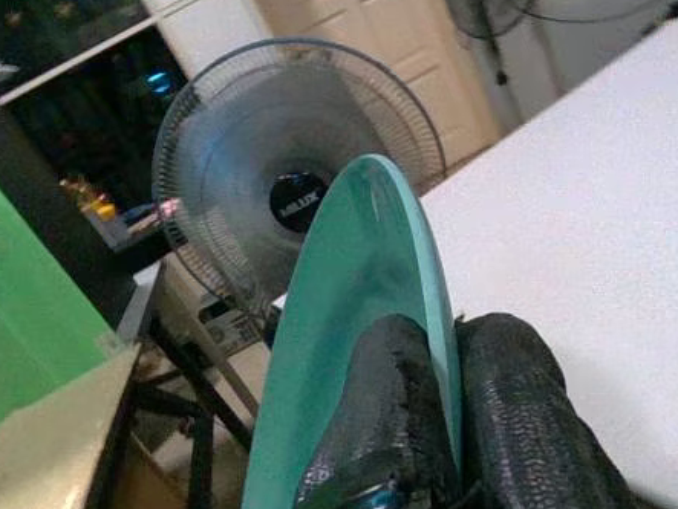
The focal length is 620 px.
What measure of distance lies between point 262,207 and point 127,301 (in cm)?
23.7

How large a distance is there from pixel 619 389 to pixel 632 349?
0.029 m

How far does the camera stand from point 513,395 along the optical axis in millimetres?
68

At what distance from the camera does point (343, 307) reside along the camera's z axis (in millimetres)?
218

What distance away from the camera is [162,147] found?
95.7cm

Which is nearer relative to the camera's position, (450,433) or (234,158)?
(450,433)

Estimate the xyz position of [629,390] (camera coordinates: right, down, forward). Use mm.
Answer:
(134, 63, 272)

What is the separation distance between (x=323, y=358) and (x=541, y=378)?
16.6 centimetres

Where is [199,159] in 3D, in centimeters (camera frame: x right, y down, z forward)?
(-20.4, -13.8, 95.3)

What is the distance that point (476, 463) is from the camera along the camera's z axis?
0.210ft

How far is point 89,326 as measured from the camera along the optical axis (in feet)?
2.497

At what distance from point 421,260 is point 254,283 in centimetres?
93.4

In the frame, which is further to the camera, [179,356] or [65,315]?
[179,356]

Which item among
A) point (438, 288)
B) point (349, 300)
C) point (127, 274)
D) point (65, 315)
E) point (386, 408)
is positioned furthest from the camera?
point (127, 274)

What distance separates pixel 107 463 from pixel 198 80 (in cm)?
58.5

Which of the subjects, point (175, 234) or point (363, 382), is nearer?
point (363, 382)

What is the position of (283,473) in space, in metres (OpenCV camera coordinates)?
(-0.021, 0.085, 0.240)

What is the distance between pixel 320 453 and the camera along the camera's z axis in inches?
2.72

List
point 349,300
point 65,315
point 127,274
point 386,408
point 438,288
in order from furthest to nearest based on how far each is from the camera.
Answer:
point 127,274
point 65,315
point 349,300
point 438,288
point 386,408

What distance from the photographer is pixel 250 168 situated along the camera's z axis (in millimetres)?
948

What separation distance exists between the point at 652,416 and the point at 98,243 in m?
0.773

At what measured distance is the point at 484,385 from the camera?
0.071 meters

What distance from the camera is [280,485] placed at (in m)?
0.240
